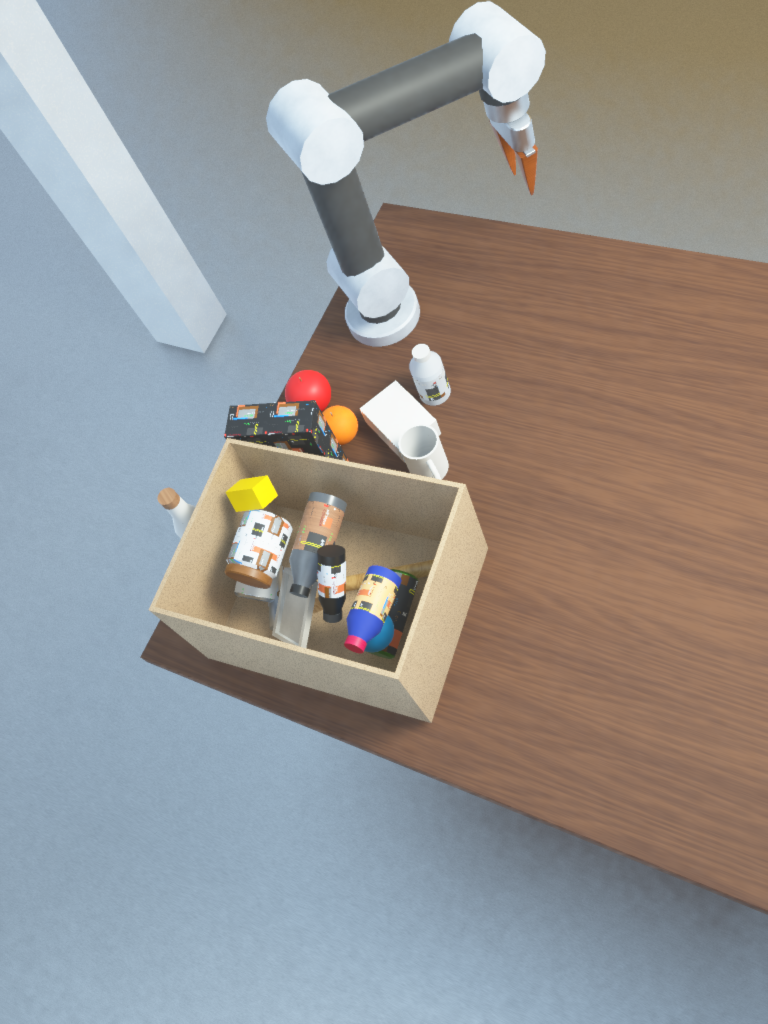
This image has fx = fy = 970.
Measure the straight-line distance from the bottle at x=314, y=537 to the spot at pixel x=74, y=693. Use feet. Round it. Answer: approx 5 ft
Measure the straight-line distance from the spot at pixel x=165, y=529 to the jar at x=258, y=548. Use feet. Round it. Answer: approx 5 ft
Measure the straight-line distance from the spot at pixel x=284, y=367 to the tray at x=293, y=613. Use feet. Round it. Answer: approx 5 ft
